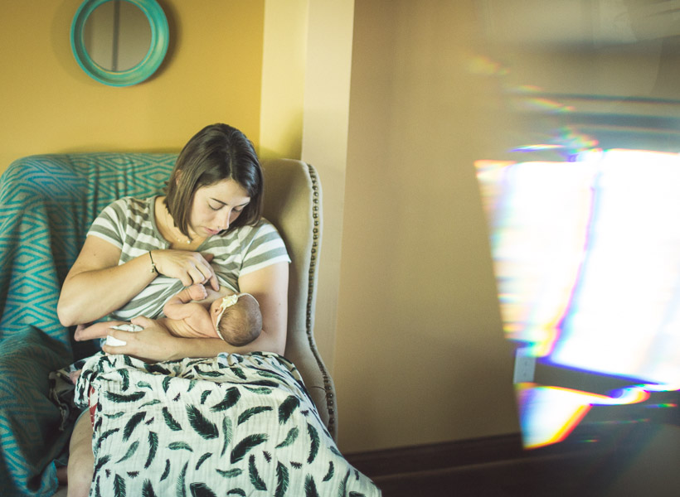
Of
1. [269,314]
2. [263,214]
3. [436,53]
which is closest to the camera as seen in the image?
[269,314]

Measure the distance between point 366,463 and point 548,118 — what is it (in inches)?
57.0

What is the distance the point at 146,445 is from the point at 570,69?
189cm

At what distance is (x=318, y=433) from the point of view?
1.00 meters

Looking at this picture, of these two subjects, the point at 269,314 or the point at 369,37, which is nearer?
the point at 269,314

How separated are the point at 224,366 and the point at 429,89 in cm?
124

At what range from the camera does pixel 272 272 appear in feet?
4.56

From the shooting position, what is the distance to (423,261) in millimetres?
2004

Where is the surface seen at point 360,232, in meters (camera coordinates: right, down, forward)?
(0.07, -0.06, 1.92)

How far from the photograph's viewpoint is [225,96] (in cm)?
186

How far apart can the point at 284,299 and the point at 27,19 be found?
1144mm

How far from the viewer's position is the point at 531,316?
2146 millimetres

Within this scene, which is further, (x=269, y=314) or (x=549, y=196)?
(x=549, y=196)

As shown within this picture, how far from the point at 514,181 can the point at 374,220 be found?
566 mm

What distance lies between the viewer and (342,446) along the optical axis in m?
2.01

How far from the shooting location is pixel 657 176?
6.88 ft

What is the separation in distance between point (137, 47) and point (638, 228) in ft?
6.29

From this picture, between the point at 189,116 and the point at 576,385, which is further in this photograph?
the point at 576,385

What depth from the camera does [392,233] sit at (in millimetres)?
1951

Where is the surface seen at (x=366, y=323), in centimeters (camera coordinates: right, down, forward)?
(9, 27, 197)

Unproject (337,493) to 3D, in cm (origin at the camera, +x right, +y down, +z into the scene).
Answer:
(0, 43, 96)

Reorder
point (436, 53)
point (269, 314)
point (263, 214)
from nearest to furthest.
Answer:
point (269, 314), point (263, 214), point (436, 53)

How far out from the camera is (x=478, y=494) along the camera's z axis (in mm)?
1917
